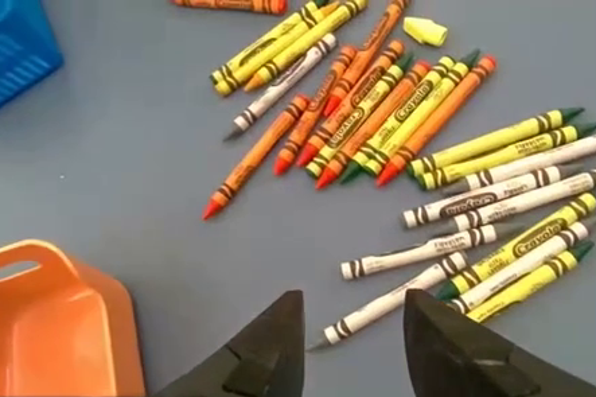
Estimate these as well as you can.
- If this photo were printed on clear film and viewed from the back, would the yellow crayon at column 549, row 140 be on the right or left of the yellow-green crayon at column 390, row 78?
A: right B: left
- B
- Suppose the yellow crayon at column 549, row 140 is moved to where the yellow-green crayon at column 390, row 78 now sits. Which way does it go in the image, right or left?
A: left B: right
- A
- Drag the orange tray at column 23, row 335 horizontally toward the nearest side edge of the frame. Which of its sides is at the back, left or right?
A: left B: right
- B
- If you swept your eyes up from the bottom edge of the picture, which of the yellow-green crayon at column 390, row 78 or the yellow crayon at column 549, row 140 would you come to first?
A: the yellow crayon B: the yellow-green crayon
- A
